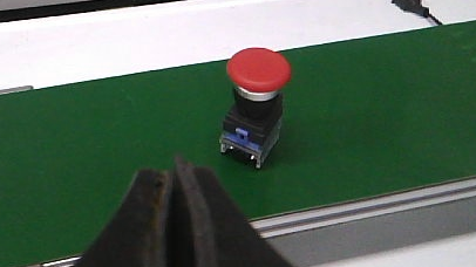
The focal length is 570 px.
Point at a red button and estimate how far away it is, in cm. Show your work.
Pixel: (260, 70)
Edges: (228, 70), (291, 70)
Apparent span = 291 - 228 = 63 px
Actual span ≈ 3.8 cm
Depth = focal length * actual span / apparent span = 570 * 3.8 / 63 = 34.4 cm
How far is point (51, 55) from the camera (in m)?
0.58
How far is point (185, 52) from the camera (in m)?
0.58
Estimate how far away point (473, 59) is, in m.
0.46
